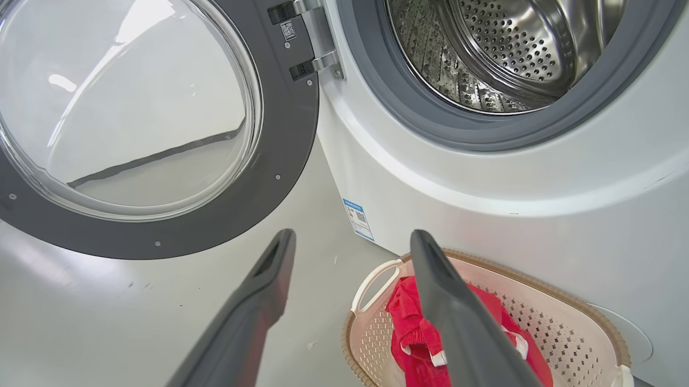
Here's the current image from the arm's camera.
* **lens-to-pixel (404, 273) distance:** 46.4 cm
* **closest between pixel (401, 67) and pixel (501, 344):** pixel (501, 344)
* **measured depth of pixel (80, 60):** 32.2 cm
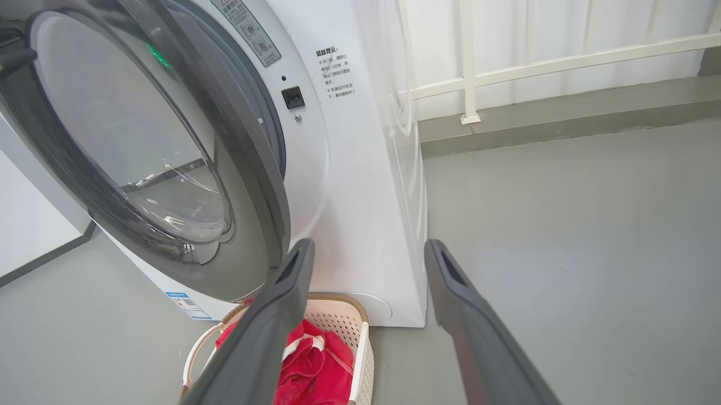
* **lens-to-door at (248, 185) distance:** 23.6 cm
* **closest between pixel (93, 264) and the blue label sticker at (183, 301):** the blue label sticker at (183, 301)
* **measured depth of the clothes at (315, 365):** 47.4 cm
